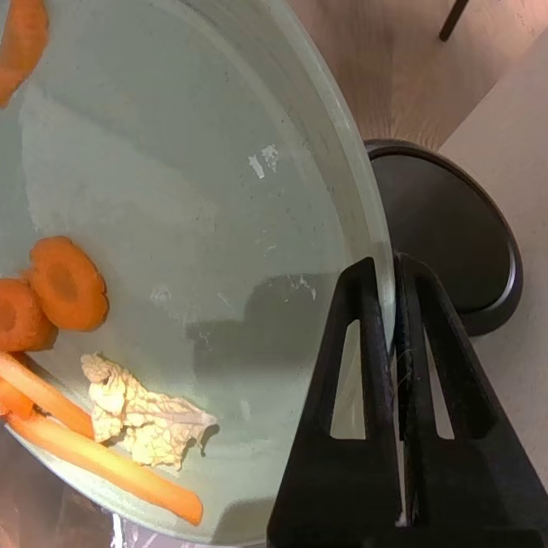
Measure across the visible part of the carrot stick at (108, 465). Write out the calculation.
Real size ~ 8.1 cm
Endpoints: (8, 415), (202, 512)
Size in the image = sqrt((202 - 8)**2 + (512 - 415)**2) = 217 px
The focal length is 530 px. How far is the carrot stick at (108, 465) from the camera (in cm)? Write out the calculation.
Depth = focal length * real size / size in the image = 530 * 8.1 / 217 = 19.8 cm
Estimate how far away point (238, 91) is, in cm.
14.0
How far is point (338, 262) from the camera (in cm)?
14.6
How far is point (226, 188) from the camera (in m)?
0.157
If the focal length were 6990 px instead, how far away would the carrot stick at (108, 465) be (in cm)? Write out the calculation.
Depth = focal length * real size / size in the image = 6990 * 8.1 / 217 = 260.9 cm
